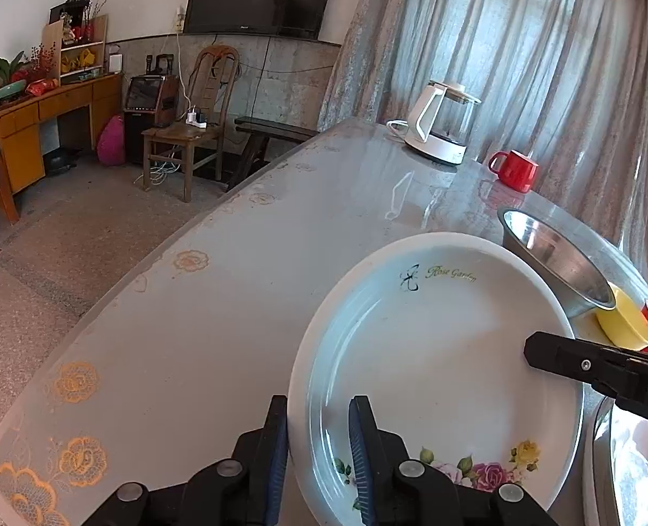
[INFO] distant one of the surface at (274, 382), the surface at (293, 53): surface at (293, 53)
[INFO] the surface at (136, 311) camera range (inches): 7.1
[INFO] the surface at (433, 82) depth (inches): 22.8
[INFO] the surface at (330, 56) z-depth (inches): 67.4
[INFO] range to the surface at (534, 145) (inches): 60.4
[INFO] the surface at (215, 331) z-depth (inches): 7.2
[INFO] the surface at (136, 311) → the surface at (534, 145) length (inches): 79.9
